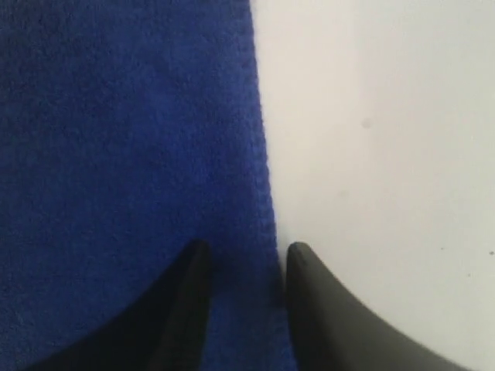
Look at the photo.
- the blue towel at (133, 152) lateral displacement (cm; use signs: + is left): 3.2
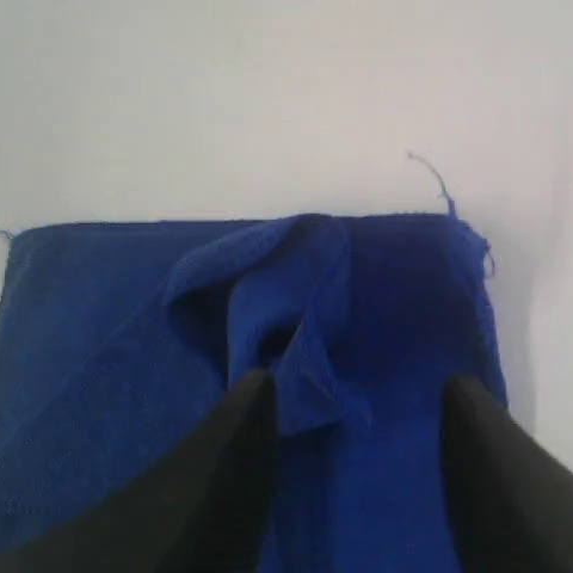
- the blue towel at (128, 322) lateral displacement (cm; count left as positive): 10.1
